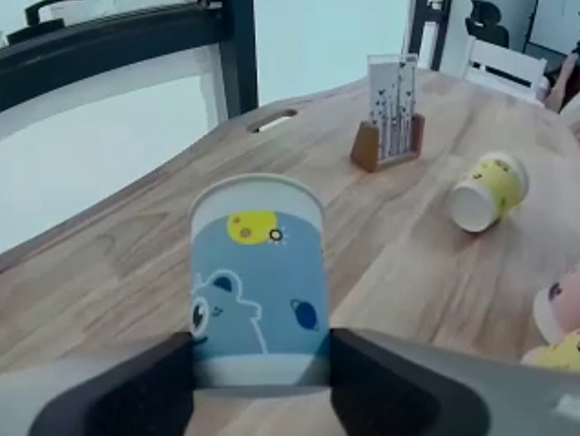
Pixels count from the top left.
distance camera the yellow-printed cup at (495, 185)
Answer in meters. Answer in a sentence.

The yellow-printed cup at (495, 185) lies at roughly 0.226 meters from the camera.

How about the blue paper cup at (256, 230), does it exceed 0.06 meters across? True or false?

False.

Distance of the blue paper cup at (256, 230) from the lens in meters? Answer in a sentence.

The distance between the lens and the blue paper cup at (256, 230) is 0.102 meters.

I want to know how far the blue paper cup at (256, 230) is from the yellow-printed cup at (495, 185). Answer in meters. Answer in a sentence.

The yellow-printed cup at (495, 185) lies at a distance from the blue paper cup at (256, 230) of about 0.274 meters.

